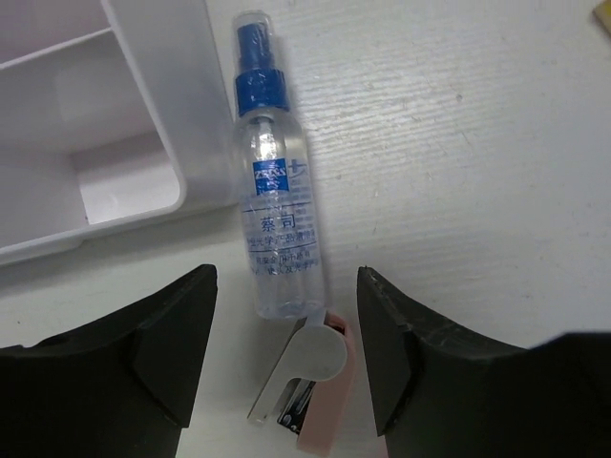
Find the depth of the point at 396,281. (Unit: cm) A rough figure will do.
Somewhere near 18 centimeters.
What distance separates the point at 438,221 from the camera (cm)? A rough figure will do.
Depth: 18 centimeters.
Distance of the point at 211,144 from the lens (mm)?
The camera is 148 millimeters from the point at 211,144.
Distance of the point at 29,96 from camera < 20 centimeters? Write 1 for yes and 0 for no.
1
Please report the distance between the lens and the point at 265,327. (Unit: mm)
Close to 194 millimeters.
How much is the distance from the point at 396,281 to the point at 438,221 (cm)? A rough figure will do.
The distance is about 3 centimeters.
